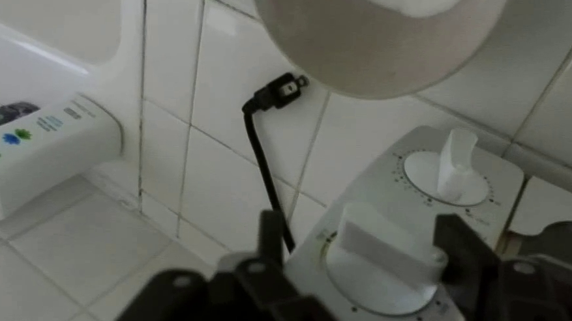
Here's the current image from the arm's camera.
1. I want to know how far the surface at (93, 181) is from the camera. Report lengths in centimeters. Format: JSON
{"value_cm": 52.9}
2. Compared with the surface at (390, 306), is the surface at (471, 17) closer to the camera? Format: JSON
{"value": false}
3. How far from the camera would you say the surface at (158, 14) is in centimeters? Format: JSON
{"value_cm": 37.6}
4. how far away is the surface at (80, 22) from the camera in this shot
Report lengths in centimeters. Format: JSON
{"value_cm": 43.4}
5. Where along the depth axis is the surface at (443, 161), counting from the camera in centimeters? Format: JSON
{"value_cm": 20.6}
